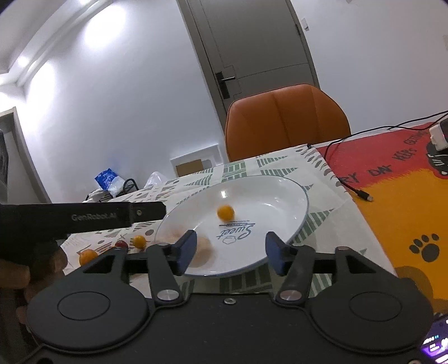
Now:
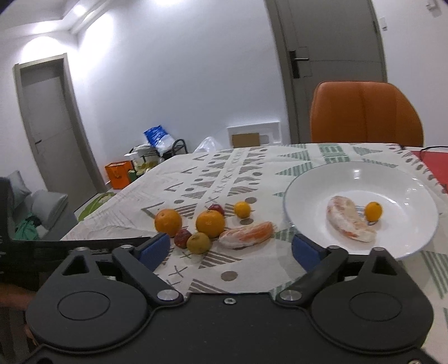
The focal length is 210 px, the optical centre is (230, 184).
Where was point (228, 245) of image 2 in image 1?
hidden
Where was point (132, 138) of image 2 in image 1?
[86, 184]
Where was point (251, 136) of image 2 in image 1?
[193, 164]
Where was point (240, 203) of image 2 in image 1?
[137, 236]
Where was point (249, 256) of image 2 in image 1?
[137, 279]
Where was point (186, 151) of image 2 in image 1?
[137, 189]
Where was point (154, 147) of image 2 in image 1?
[107, 191]
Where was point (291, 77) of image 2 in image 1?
[222, 99]
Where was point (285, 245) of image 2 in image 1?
hidden
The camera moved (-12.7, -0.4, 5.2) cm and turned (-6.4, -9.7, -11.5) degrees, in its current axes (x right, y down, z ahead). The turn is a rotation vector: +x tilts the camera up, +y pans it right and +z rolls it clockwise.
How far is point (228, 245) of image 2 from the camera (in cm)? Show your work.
Match in image 1: hidden, so can't triangulate
Depth by eye: about 24.2 cm
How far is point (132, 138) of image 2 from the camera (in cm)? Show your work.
Match in image 1: (86, 184)
Lens distortion: too large to triangulate
Depth by eye: about 220.4 cm
